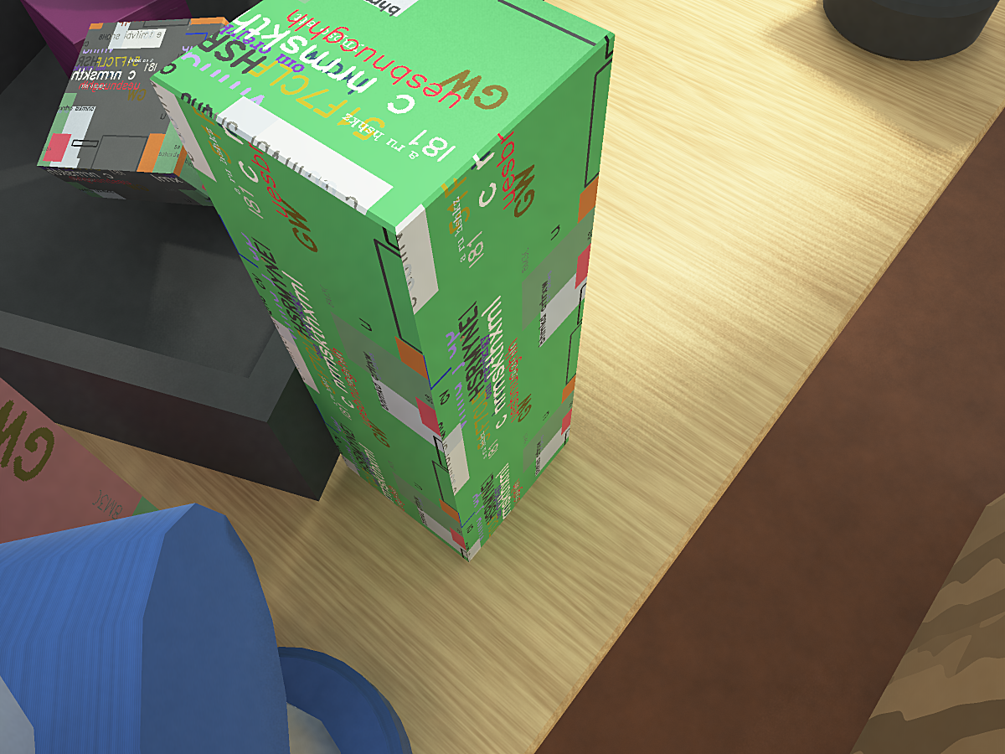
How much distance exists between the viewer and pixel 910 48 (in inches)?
17.31

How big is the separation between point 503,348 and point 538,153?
0.201ft

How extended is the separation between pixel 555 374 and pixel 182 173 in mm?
182

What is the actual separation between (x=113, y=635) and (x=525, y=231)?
118mm

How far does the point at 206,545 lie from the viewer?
125 millimetres

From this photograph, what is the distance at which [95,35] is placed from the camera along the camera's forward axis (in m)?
0.355

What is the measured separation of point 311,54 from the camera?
0.157 m

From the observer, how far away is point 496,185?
0.503ft

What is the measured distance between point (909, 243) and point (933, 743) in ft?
2.512

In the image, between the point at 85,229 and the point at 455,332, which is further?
the point at 85,229

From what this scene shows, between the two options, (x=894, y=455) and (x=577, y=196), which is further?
(x=894, y=455)

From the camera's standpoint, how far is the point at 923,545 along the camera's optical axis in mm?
921

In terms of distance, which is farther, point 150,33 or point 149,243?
point 149,243

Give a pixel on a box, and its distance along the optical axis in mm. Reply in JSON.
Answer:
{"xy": [413, 225], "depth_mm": 137}

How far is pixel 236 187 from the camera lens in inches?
6.65

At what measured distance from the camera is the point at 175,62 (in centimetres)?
15.7

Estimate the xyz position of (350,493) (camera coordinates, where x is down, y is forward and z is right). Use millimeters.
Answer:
(50, 324, -65)

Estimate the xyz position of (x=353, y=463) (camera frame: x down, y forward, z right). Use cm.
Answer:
(3.6, 31.6, -6.2)
